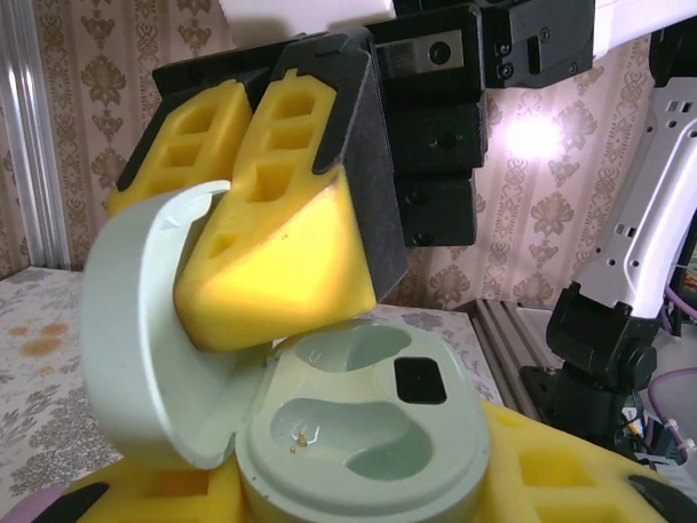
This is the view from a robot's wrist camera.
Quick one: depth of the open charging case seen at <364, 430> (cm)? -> about 7.2 centimeters
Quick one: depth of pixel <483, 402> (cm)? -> about 8.2 centimeters
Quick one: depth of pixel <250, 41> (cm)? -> about 13.9 centimeters
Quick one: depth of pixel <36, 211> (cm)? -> about 72.3 centimeters
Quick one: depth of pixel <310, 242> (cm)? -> about 8.2 centimeters
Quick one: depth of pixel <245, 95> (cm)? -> about 10.9 centimeters
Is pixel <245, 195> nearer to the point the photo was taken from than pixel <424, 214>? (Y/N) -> Y
